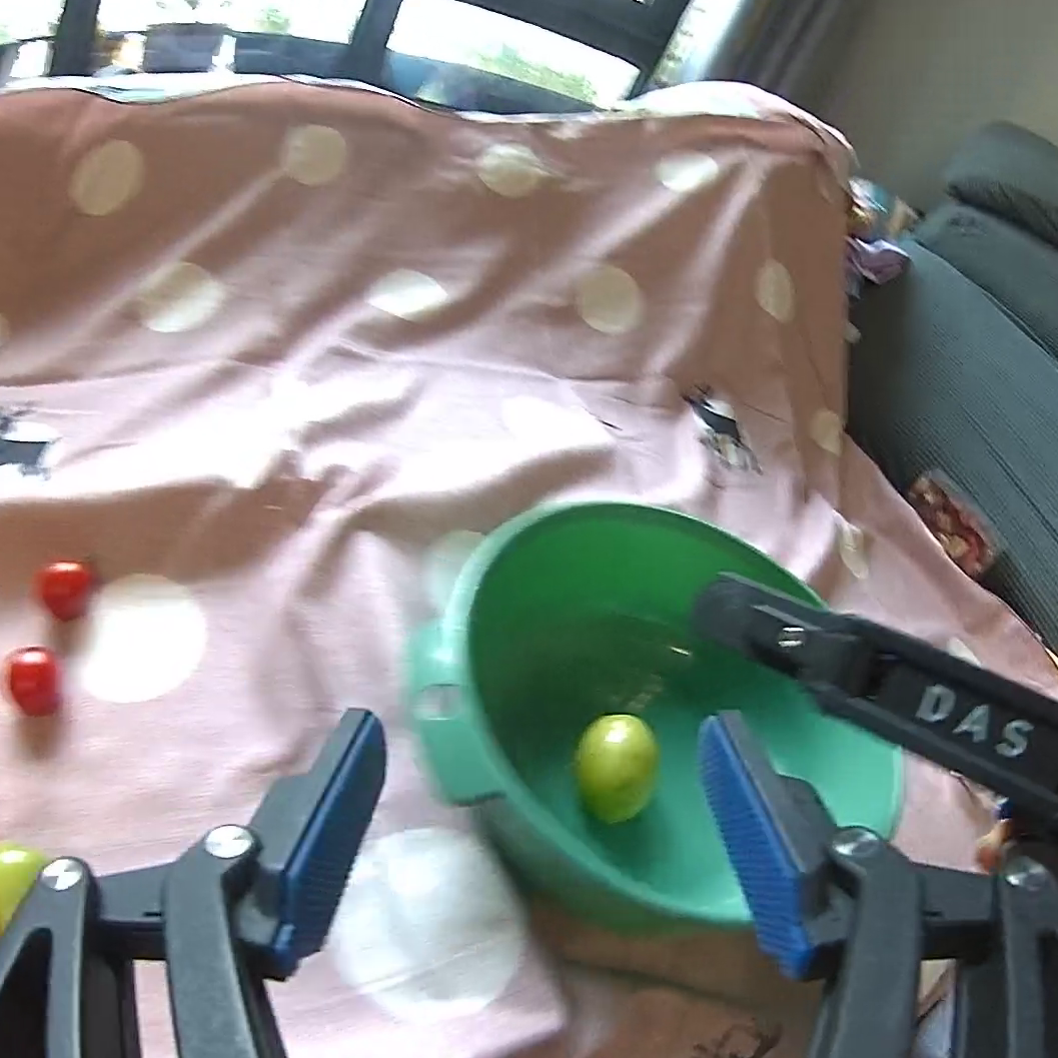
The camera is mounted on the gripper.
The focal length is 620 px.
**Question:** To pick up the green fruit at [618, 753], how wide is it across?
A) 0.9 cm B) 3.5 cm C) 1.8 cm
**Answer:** B) 3.5 cm

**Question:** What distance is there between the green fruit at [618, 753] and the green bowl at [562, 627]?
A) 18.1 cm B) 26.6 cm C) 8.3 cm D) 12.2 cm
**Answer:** C) 8.3 cm

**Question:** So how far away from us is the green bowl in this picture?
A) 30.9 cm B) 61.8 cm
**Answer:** A) 30.9 cm

